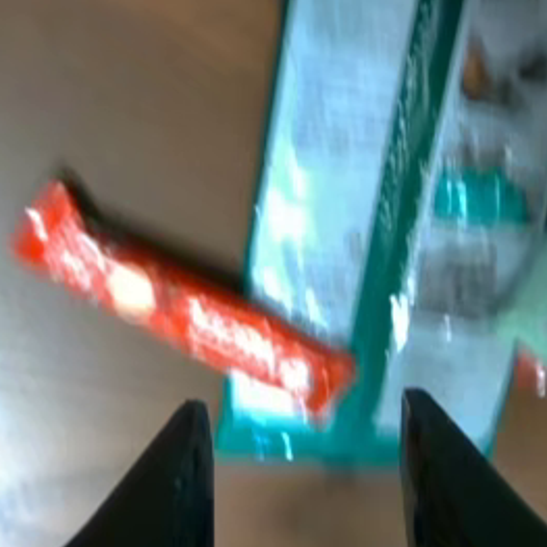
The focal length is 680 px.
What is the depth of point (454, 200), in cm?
29.6
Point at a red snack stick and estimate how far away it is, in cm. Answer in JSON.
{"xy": [123, 273], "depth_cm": 28.3}
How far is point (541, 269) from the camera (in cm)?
30.1
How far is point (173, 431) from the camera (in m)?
0.082
